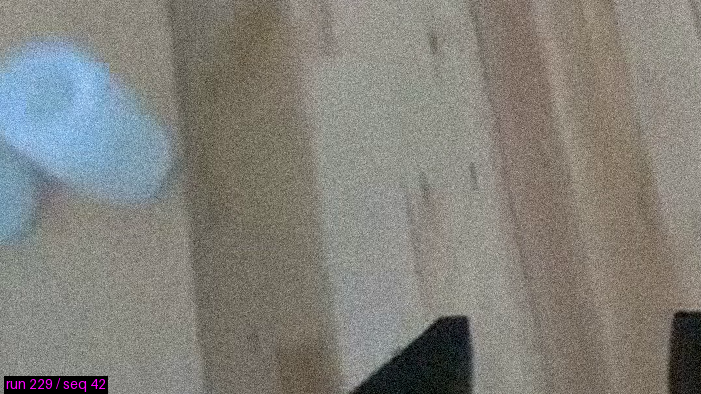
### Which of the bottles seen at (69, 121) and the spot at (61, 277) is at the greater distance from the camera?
the spot at (61, 277)

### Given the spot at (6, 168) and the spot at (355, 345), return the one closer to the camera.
the spot at (6, 168)

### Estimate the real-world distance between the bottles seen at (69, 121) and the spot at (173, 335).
0.078 m

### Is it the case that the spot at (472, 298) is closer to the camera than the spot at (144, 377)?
no

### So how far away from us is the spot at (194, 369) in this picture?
0.286 m

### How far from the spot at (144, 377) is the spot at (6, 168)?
0.079 m

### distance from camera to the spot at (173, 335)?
0.289 m

